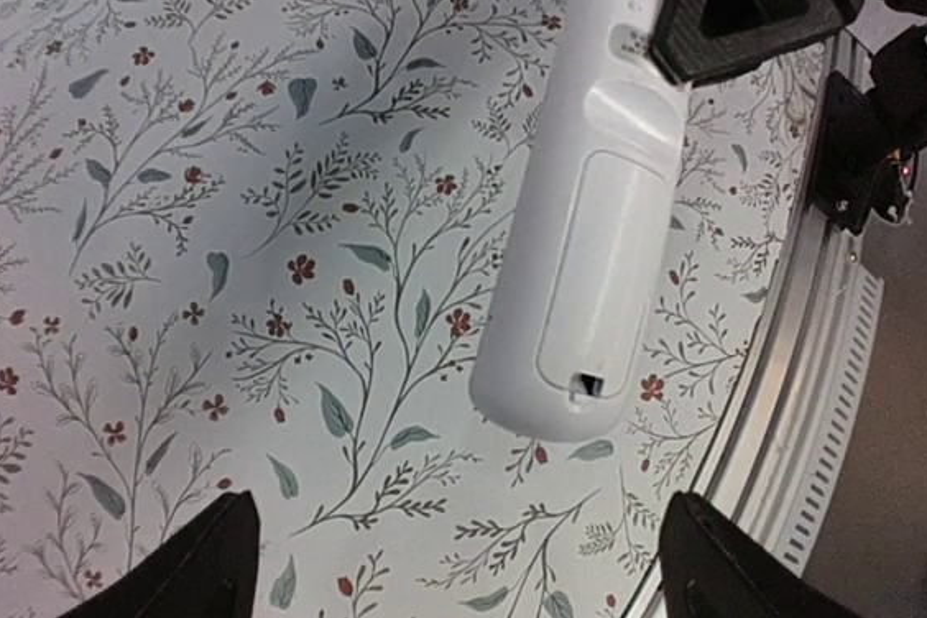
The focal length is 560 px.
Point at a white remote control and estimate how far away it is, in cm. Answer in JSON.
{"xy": [556, 373], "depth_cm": 13.1}
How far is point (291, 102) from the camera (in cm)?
35.2
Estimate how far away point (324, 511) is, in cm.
27.0
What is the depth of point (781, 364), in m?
0.362
